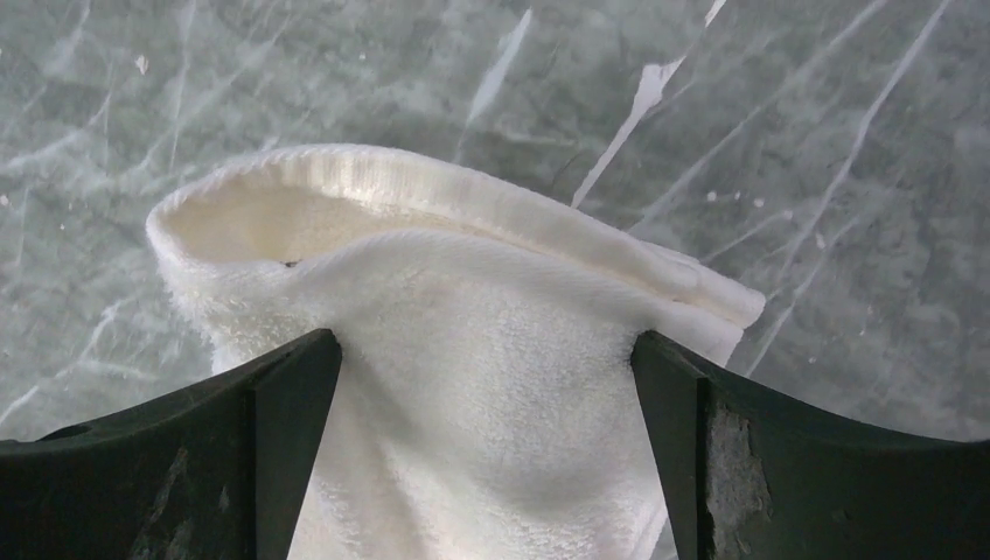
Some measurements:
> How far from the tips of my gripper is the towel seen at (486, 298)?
Roughly 0.016 metres
